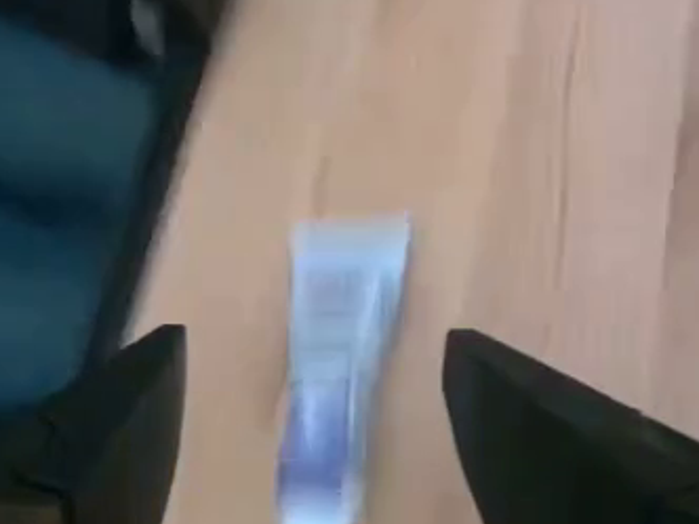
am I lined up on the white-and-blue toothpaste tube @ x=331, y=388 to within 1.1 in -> no
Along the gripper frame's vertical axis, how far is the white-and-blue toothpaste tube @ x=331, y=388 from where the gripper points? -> 1.8 in down
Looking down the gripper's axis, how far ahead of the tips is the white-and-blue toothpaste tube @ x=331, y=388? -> around 2.3 in
